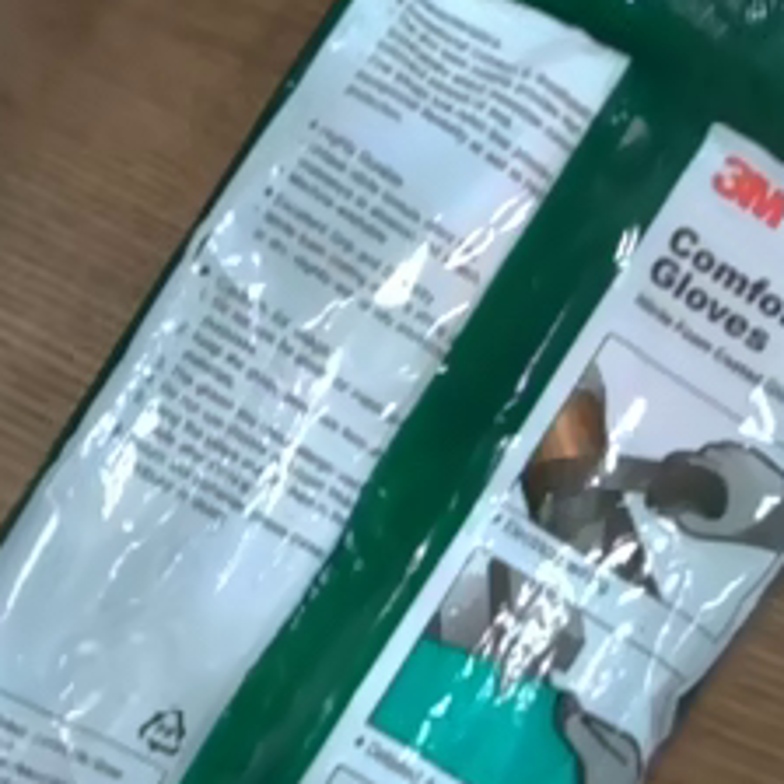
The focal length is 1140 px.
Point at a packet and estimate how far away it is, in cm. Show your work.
Pixel: (512, 435)
Edges: (123, 337), (687, 702)
Span in pixels = √((687 − 123)² + (702 − 337)²) = 672 px
True span ≈ 13.0 cm
Depth = focal length × true span ÷ span in pixels = 1140 × 13.0 ÷ 672 = 22.1 cm
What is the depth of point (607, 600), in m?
0.213
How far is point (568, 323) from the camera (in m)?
0.222
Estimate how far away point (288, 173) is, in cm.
21.5
